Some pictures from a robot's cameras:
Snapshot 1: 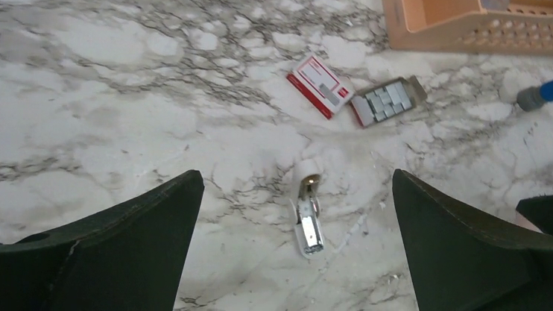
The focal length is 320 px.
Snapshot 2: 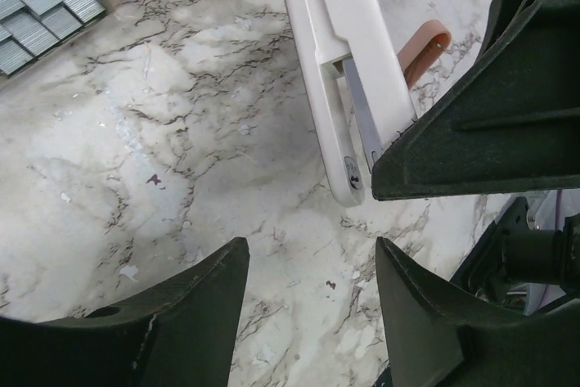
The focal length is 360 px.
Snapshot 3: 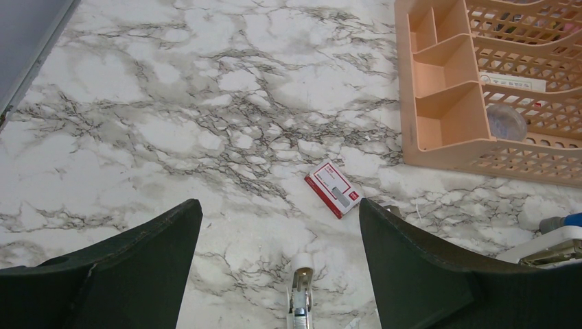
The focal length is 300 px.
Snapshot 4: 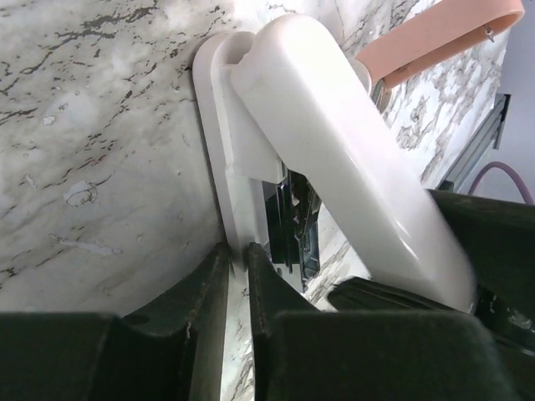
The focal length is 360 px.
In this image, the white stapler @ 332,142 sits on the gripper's right.
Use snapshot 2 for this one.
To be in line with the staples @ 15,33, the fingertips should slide 4.7 inches left.
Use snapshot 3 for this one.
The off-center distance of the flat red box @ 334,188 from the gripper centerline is 2.3 inches right.
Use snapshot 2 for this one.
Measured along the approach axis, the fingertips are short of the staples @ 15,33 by 2.4 inches.
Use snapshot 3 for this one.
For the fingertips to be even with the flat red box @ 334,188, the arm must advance 5.3 inches.
